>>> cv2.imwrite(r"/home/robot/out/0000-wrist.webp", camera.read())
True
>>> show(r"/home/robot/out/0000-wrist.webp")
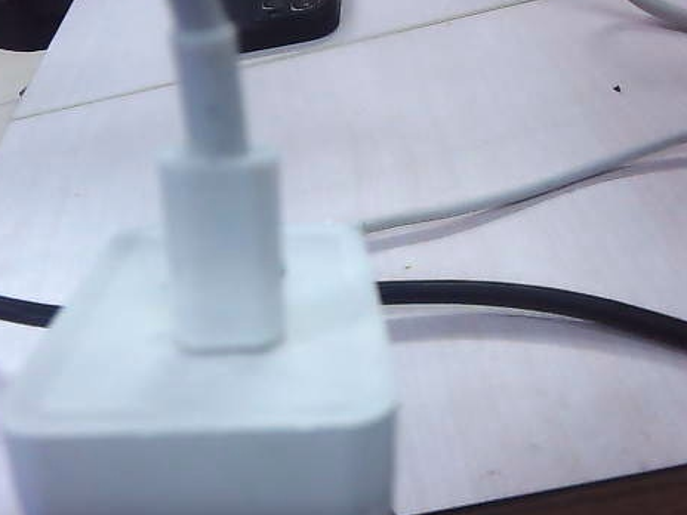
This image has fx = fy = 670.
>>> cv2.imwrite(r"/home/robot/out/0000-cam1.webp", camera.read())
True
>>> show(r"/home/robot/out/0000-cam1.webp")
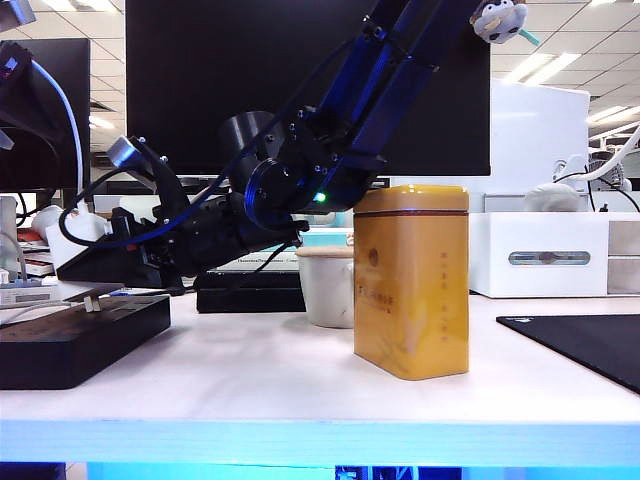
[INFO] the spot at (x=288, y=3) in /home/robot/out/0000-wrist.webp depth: 36.5 centimeters
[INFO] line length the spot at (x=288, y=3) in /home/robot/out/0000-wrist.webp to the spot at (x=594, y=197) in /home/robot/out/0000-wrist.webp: 21.5 centimeters
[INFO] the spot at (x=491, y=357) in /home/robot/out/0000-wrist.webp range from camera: 19.1 centimeters
